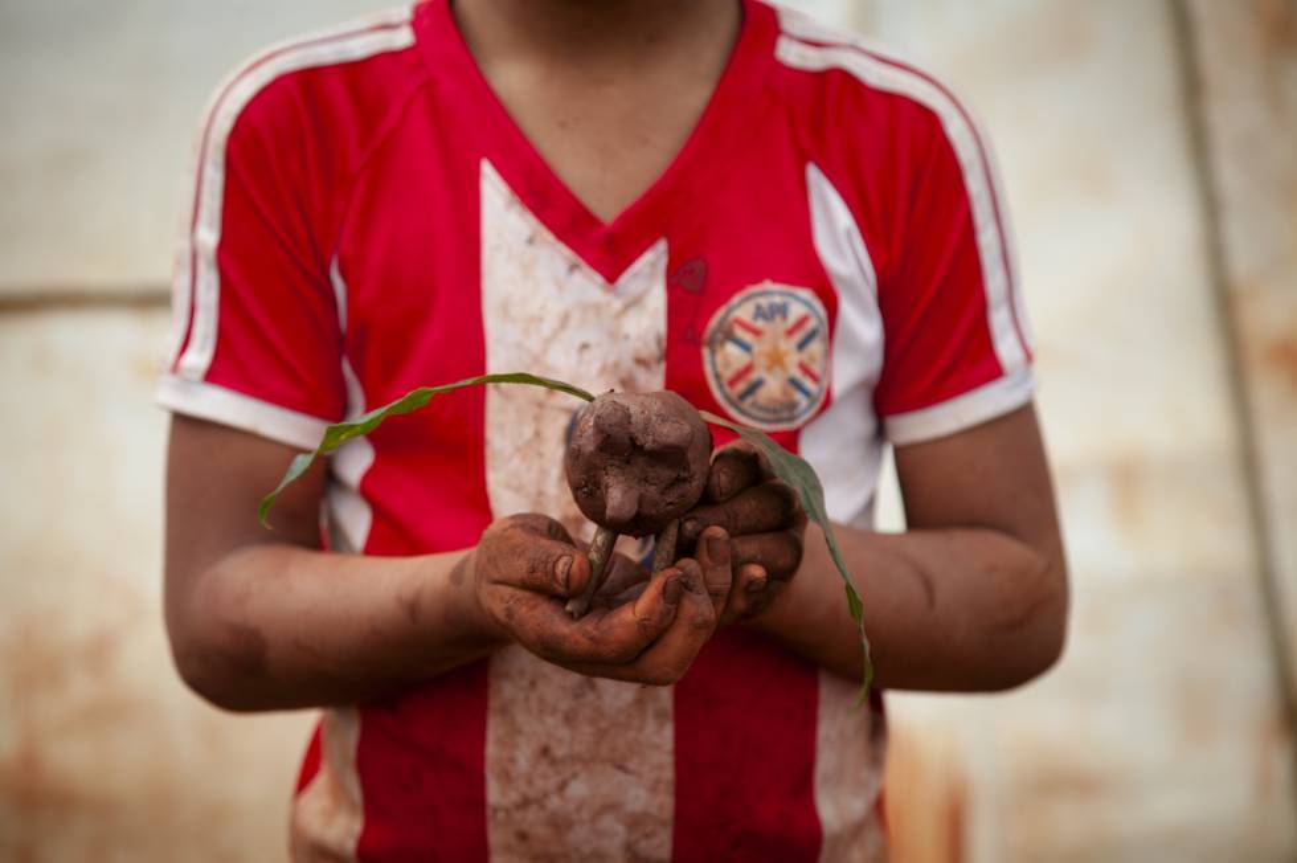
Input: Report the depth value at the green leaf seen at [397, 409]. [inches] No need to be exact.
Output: ~35in
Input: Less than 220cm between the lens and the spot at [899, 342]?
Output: yep
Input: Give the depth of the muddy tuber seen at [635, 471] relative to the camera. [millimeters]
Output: ~862mm
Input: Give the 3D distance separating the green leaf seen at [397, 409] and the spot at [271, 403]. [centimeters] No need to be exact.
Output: ~12cm
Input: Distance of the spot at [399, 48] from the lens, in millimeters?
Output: ~1035mm
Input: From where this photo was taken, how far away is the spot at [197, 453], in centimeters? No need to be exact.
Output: ~100cm
